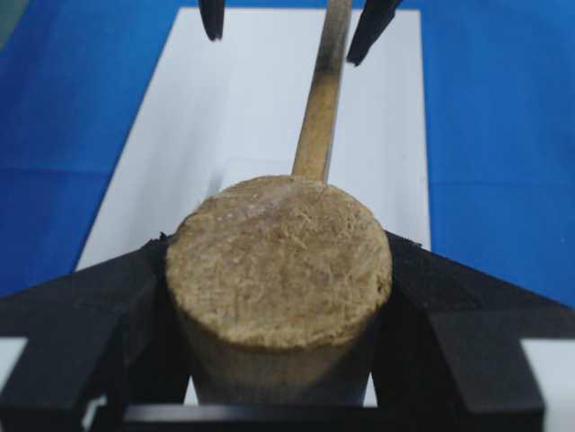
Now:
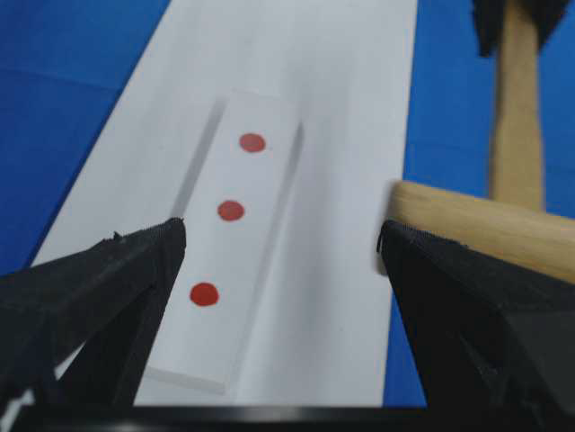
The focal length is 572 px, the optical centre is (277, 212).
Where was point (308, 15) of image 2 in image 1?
[301, 59]
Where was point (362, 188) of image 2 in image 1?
hidden
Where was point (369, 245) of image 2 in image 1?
hidden
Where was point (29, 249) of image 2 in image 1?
hidden
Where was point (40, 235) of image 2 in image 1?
hidden
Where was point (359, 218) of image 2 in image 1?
hidden
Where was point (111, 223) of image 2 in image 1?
hidden
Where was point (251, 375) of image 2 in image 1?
out of view
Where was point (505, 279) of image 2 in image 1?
on the gripper
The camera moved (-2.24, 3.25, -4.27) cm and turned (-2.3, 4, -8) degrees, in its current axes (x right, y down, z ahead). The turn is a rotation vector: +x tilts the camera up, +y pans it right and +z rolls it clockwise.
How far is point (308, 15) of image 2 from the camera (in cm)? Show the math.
In image 1: (301, 59)
Lens distortion: small
With the camera's turn undone = (301, 59) rotated by (2.3, -4, 8) degrees = (284, 37)
Disparity in x = 284 - 308 = -24 px
Pixels from centre = 284 - 277 = 7 px
Depth = (focal length · move right - pixels from centre · move ahead) / disparity = (572 · (-2.24) - 7 · (-4.27)) / (-24) = (-1281.28 - (-29.89)) / (-24) = -1251.39 / (-24) = 52.1 cm
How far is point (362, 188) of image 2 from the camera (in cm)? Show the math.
In image 1: hidden, so can't triangulate
Depth ≈ 41.0 cm
